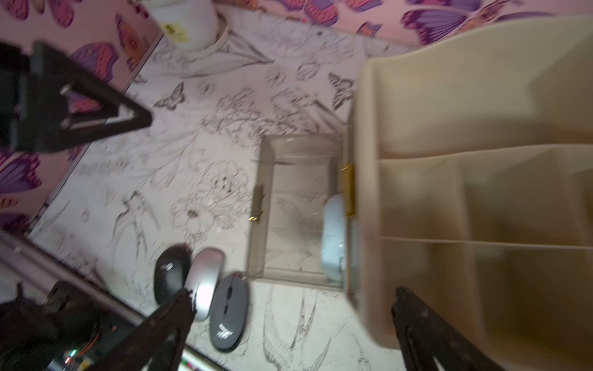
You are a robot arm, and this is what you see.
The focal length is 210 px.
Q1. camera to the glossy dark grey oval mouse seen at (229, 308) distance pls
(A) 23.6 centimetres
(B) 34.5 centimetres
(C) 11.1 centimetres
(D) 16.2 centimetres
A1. B

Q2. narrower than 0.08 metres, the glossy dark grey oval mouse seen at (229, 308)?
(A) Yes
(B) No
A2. A

